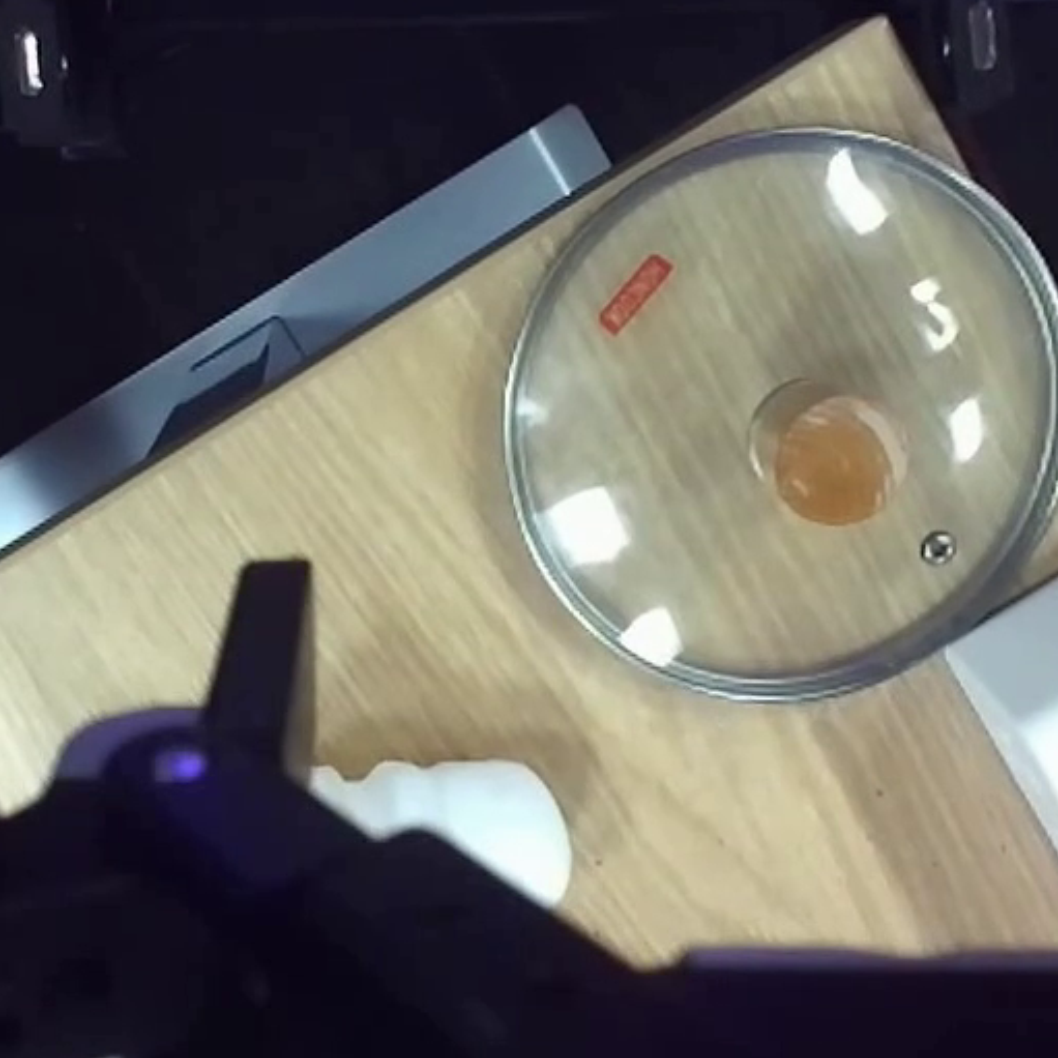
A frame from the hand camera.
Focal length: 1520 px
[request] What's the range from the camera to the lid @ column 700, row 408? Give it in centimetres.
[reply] The depth is 46.6 centimetres.
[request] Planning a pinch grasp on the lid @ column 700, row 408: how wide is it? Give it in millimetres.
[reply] Just about 178 millimetres.
